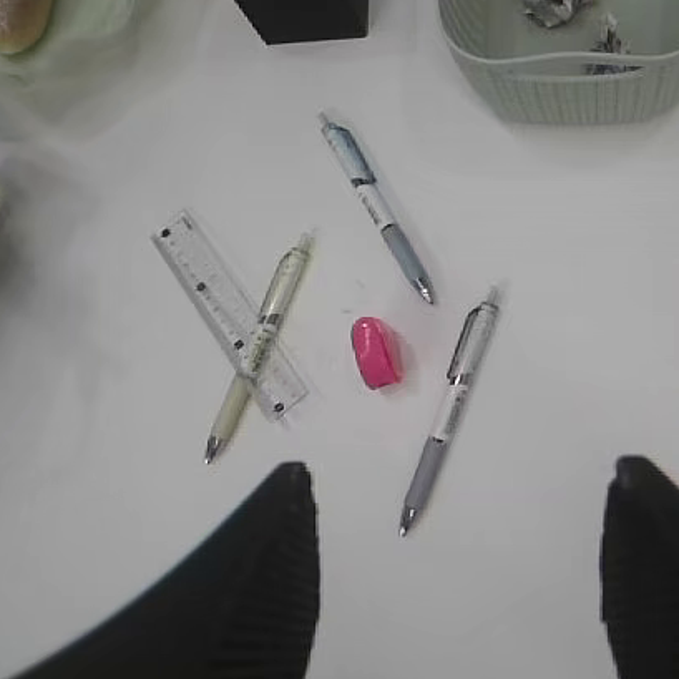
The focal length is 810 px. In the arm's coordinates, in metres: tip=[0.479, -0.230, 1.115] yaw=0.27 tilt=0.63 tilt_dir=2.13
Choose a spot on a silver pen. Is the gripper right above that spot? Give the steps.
Silver pen: at (477, 334)
Where the gripper would land: (565, 461)
Error right in the image ~ -0.049 m
Error up in the image ~ 0.072 m
Image right, in the arm's axes = (cos(yaw), sin(yaw)) = (cos(0.27), sin(0.27)) = (0.964, 0.267)
Image up, in the arm's axes = (-sin(yaw), cos(yaw)) = (-0.267, 0.964)
Move = error right * image right + error up * image up = -0.049 * (0.964, 0.267) + 0.072 * (-0.267, 0.964) = (-0.066, 0.056) m
New position = tip + move = (0.479, -0.230) + (-0.066, 0.056) = (0.413, -0.174) m
Distance to move = sqrt((-0.066)**2 + 0.056**2) = 0.087 m
Lined up (within 0.02 m)? 0.087 >= 0.02, so no
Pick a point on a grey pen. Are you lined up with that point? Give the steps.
Grey pen: at (347, 151)
Where the gripper would land: (565, 461)
Error right in the image ~ -0.132 m
Error up in the image ~ 0.193 m
Image right, in the arm's axes = (cos(yaw), sin(yaw)) = (cos(0.27), sin(0.27)) = (0.964, 0.267)
Image up, in the arm's axes = (-sin(yaw), cos(yaw)) = (-0.267, 0.964)
Move = error right * image right + error up * image up = -0.132 * (0.964, 0.267) + 0.193 * (-0.267, 0.964) = (-0.179, 0.151) m
New position = tip + move = (0.479, -0.230) + (-0.179, 0.151) = (0.300, -0.079) m
Distance to move = sqrt((-0.179)**2 + 0.151**2) = 0.234 m
Lined up (within 0.02 m)? 0.234 >= 0.02, so no
